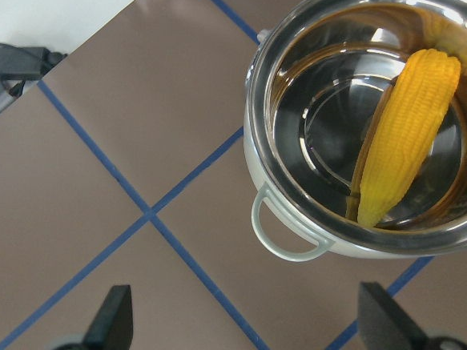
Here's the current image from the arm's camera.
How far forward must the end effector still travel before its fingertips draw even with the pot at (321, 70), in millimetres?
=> Around 232mm to go.
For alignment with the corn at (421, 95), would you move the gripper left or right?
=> right
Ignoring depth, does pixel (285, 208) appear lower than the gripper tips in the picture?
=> No.
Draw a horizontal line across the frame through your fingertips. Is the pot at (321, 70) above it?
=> Yes.
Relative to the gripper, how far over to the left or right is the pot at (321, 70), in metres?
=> Should be 0.099m to the right.
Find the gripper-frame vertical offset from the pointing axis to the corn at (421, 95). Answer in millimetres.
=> It's 96mm up in the gripper's frame.
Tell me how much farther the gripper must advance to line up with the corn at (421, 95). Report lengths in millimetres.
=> 179mm forward.
